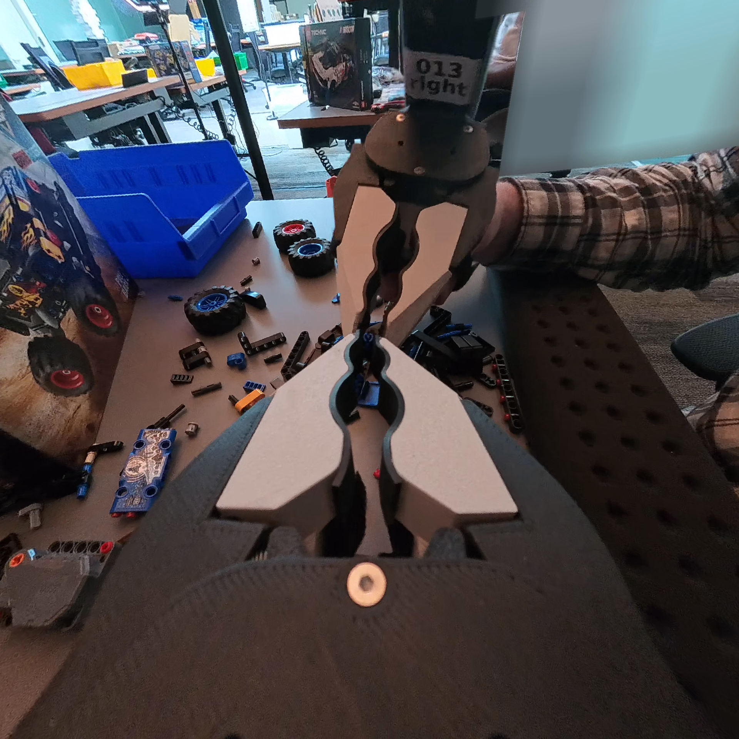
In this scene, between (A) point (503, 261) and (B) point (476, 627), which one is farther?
(A) point (503, 261)

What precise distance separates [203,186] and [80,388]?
39.5 centimetres

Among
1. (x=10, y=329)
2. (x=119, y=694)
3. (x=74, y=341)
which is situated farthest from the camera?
(x=74, y=341)

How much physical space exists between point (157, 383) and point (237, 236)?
11.22 inches

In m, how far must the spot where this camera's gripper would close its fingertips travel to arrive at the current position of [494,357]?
0.16

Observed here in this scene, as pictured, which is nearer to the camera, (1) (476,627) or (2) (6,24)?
(1) (476,627)

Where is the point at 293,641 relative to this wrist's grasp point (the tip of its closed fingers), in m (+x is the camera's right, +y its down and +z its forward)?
(-0.011, 0.054, -0.108)

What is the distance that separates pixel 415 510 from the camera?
0.07m

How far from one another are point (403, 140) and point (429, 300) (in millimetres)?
100

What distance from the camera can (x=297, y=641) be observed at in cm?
4.3

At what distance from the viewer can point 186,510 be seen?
64mm

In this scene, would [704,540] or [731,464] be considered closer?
[704,540]

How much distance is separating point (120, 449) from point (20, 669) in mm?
121

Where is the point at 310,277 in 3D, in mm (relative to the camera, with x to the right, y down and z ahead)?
(-72, -112, 376)

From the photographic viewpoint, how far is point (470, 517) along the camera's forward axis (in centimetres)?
6.3

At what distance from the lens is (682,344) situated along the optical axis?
0.39m

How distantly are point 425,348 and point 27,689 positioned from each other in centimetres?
30.1

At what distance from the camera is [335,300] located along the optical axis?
0.34 meters

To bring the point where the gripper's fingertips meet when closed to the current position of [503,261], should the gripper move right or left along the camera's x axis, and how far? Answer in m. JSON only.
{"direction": "right", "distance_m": 0.128}

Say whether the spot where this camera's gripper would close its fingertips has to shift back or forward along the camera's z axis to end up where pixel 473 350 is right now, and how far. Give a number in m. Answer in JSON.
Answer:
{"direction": "forward", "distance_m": 0.091}

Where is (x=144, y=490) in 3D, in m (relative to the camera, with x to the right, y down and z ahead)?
(-0.146, 0.079, 0.201)

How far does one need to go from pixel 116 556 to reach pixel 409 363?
20.2cm

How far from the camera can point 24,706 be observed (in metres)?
0.14

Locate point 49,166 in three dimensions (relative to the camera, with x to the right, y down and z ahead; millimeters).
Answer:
(-294, -187, 285)

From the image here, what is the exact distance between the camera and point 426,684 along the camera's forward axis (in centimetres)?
4.0

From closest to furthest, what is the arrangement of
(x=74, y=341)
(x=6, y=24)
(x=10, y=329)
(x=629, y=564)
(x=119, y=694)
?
(x=119, y=694), (x=629, y=564), (x=10, y=329), (x=74, y=341), (x=6, y=24)

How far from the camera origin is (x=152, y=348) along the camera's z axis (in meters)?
0.31
